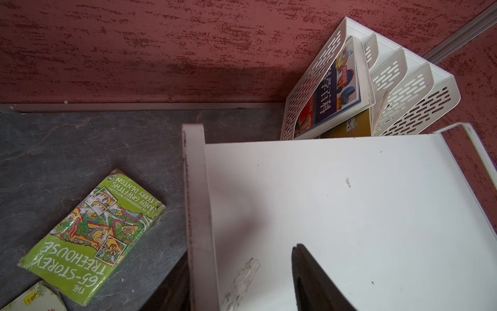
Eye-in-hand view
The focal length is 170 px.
> Across and up/down, how far is the green book @ x=75, y=258 from where the TCP is pointing? Report lengths in m.
Needs 0.312 m left and 0.213 m down to point at the green book @ x=75, y=258.
> how much further does the gripper need to advance to be level with the green book @ x=75, y=258
Report lengths in m.
0.141 m forward.
